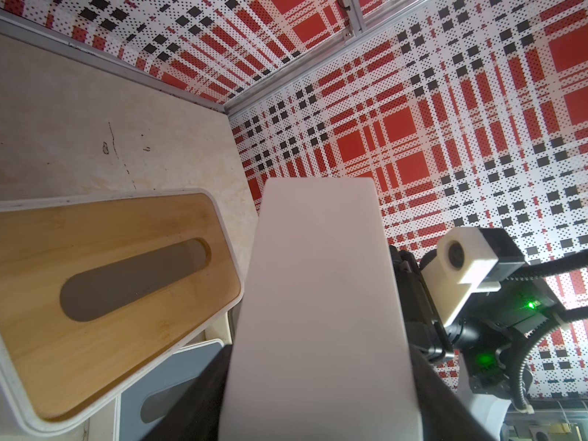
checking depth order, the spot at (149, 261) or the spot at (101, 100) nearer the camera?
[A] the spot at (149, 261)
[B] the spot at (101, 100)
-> [A] the spot at (149, 261)
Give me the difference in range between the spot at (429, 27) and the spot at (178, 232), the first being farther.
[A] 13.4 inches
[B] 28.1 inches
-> [A] 13.4 inches
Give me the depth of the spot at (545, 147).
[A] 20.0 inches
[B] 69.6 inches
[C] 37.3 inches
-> [A] 20.0 inches
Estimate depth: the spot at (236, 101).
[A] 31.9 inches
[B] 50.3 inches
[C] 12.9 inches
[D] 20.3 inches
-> [A] 31.9 inches
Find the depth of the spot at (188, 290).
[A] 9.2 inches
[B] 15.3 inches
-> [A] 9.2 inches
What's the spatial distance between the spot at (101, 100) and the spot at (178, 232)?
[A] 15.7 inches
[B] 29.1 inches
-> [A] 15.7 inches
